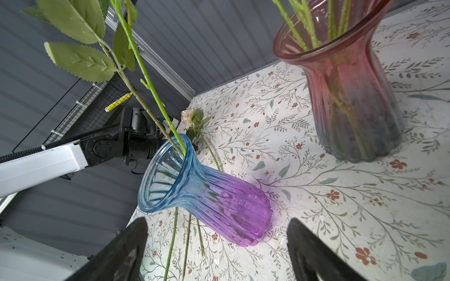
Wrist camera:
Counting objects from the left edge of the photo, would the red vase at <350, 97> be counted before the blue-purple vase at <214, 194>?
no
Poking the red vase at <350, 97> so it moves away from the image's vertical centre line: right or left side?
left
